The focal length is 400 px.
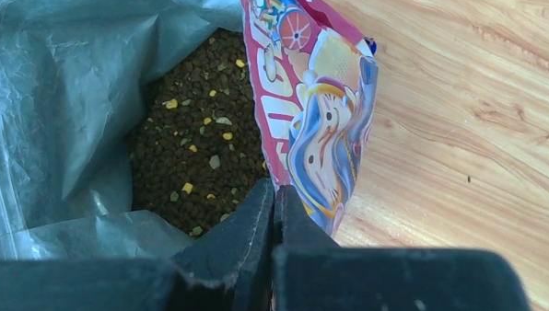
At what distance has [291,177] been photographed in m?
0.15

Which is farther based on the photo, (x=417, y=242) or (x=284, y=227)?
(x=417, y=242)

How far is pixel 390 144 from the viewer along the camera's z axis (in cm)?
43.2

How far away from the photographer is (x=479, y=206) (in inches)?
16.63

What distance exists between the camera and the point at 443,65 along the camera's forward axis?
1.381 ft

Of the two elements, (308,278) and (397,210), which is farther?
(397,210)

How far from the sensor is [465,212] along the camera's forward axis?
42.5 centimetres

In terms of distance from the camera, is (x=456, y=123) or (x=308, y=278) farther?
(x=456, y=123)

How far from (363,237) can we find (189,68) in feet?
0.85

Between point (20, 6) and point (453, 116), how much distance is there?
39.4 cm

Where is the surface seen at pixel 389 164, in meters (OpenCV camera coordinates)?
(0.127, 0.010, 0.433)

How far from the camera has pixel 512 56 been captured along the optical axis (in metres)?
0.41

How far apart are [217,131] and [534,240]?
0.36 metres

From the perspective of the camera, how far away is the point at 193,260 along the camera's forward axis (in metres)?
0.08

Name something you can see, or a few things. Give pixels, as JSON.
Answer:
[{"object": "pet food", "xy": [200, 140]}]

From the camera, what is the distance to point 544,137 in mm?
410

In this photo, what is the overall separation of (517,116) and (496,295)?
0.46 m

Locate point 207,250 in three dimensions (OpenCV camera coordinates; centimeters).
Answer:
(-1.4, 2.0, 8.5)
